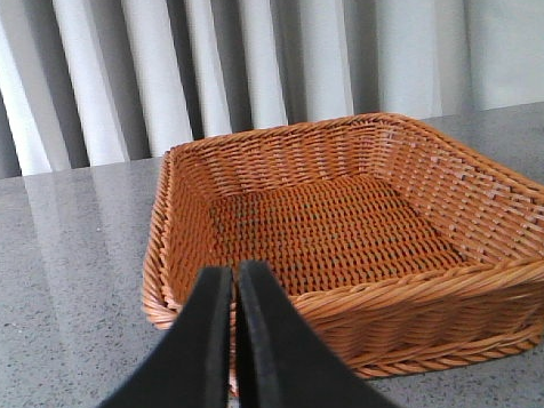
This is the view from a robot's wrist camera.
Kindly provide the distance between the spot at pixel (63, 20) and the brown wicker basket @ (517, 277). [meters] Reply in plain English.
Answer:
Roughly 0.614 m in a straight line.
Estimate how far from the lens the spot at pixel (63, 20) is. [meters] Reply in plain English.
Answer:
Roughly 0.675 m from the viewpoint.
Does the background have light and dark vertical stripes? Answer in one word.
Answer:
Yes
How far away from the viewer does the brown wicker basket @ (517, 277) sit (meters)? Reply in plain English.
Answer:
It's about 0.258 m away.
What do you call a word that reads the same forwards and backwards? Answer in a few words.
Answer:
A palindrome
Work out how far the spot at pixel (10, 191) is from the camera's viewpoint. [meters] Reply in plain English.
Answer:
The depth is 0.679 m.
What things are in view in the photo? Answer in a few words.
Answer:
Wicker basket, speckled grey surface, striped backdrop, dark gripper
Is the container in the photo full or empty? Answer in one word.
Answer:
Empty
